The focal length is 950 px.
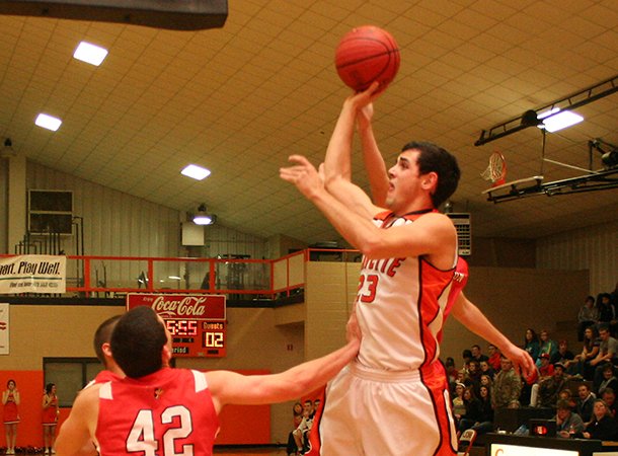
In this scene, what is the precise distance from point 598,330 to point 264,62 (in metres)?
7.16

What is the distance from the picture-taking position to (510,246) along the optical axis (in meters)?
22.4

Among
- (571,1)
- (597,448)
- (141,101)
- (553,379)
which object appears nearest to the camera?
(597,448)

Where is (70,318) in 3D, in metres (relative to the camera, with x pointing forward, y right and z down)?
(19.81, -4.97, 1.89)

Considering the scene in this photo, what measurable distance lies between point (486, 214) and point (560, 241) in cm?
251

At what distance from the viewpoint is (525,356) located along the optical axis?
167 inches

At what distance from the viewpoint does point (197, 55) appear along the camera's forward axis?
15953 millimetres

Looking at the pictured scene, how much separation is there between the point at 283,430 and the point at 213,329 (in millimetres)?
2784

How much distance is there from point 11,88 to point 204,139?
4.28 metres

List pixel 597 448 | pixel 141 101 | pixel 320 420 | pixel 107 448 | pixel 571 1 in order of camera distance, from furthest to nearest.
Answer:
1. pixel 141 101
2. pixel 571 1
3. pixel 597 448
4. pixel 320 420
5. pixel 107 448

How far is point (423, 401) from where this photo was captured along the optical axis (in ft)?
11.8

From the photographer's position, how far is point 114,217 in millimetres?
25641

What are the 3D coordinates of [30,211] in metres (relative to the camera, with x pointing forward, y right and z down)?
(23.69, -6.92, -0.42)

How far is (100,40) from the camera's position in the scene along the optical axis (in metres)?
16.6

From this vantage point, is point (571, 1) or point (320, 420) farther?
point (571, 1)

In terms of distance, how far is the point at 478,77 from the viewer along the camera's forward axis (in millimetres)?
13766

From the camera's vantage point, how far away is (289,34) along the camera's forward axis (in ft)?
46.3

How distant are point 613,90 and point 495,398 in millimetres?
4919

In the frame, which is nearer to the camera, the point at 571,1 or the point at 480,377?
the point at 571,1

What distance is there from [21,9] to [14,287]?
16921 millimetres

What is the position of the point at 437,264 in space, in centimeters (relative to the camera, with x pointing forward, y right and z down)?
(366, 49, 14)

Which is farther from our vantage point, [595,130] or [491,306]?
[491,306]

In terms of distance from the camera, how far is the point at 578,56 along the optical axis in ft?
41.1
